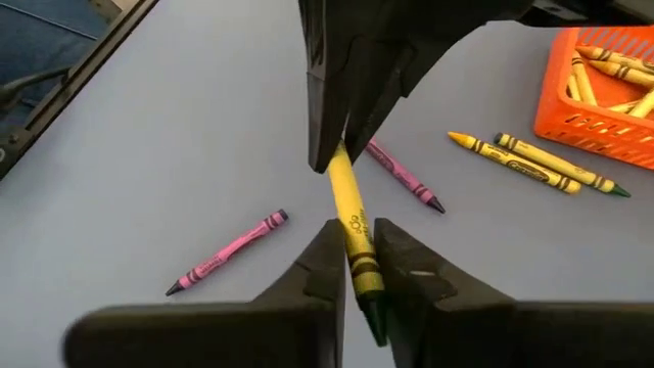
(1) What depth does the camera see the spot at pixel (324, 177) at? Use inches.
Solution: Approximately 9.5 inches.
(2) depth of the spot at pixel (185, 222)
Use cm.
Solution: I'd say 23.3 centimeters.
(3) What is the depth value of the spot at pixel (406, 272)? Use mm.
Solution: I'd say 74 millimeters.
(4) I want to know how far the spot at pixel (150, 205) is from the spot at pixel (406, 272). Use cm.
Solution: About 21.9 centimeters, straight-line.
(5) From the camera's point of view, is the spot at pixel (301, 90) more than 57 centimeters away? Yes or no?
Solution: No
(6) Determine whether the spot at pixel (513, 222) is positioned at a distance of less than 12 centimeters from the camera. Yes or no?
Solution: No
